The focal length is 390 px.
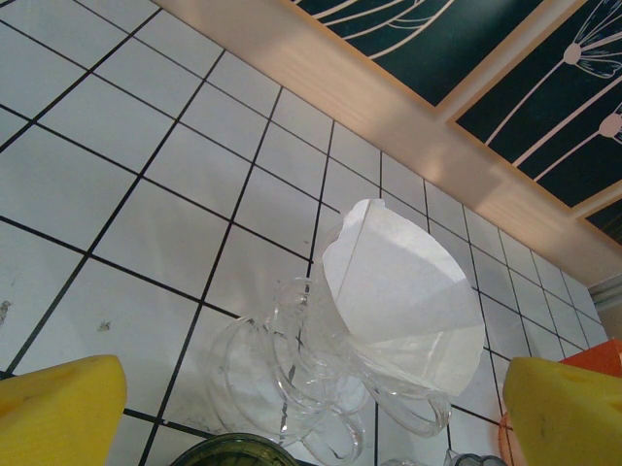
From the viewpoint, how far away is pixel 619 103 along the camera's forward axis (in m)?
0.563

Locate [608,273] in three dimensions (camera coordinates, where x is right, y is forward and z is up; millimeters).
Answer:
(657, 834, -84)

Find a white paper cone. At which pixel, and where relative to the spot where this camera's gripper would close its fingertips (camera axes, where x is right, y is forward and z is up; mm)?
(397, 282), offset (53, 143, 5)

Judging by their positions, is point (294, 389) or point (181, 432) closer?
point (181, 432)

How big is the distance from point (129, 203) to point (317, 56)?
363 mm

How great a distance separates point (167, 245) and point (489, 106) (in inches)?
20.34

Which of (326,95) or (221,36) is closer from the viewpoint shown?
(221,36)

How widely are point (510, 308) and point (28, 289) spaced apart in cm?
64.3

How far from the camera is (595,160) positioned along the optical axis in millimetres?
638

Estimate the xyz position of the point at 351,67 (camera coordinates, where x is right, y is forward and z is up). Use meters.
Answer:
(0.063, 0.572, 0.251)

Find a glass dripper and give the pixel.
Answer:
(293, 379)

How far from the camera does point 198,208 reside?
1.286ft

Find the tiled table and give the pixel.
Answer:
(117, 126)

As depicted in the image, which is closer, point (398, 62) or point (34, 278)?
point (34, 278)

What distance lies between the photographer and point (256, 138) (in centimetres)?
50.1

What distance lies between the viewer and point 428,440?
39.4cm

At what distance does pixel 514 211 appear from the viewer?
736 mm

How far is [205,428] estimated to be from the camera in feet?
0.942

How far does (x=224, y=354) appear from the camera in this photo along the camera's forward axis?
0.325 metres

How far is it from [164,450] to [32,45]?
15.98 inches
